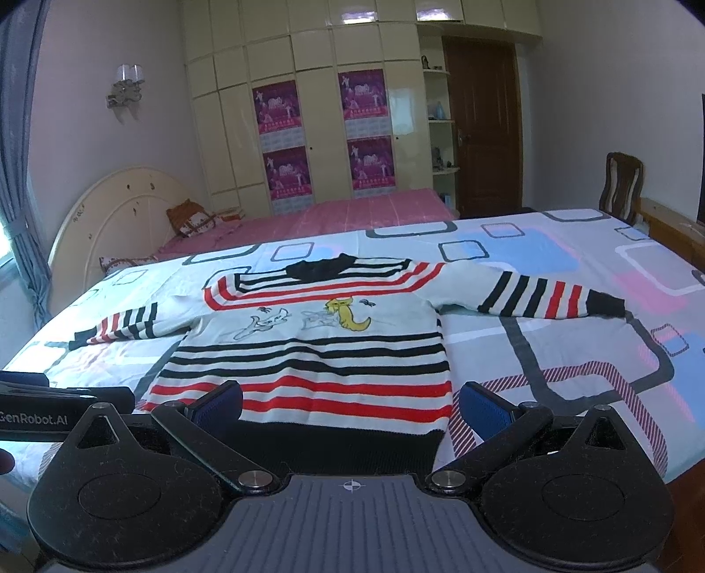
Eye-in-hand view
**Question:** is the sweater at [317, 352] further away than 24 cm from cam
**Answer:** yes

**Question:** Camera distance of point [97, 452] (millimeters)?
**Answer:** around 52 mm

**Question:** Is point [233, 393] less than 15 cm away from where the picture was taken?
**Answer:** yes

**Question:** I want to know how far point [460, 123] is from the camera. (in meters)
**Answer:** around 2.83 m

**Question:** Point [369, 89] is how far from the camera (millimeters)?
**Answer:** around 2325 mm

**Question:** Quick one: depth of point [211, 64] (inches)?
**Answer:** around 83 in

